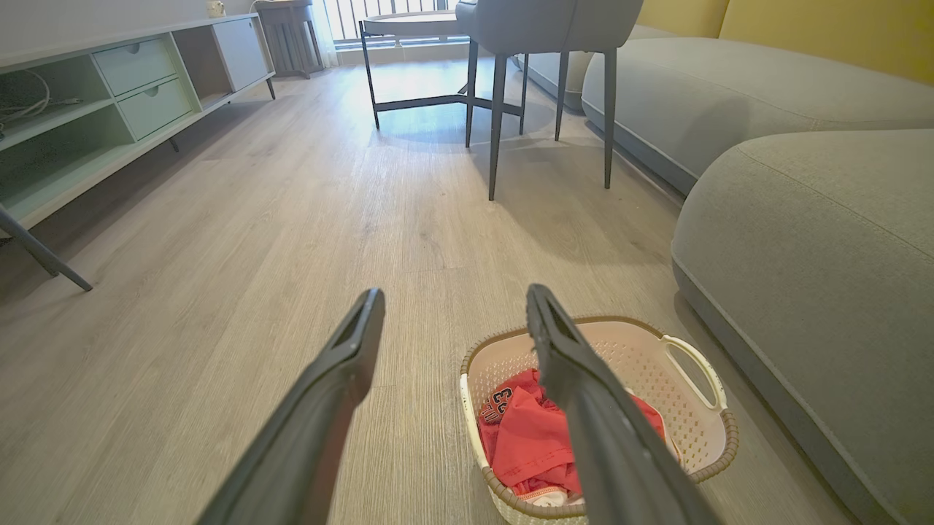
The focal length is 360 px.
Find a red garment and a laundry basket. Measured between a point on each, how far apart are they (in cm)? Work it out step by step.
Red garment: at (523, 421), depth ≈ 47.7 cm
Laundry basket: at (633, 347), depth ≈ 51.7 cm
Difference in the image plane ≈ 19.1 cm
Depth difference = 51.7 − 47.7 = 4.0 cm
Straight-line distance = √(difference in the image plane² + depth difference²) = √(19.1² + 4.0²) = 19.5 cm
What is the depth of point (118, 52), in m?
1.129
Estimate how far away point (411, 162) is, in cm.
138.5
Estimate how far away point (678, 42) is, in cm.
134.6
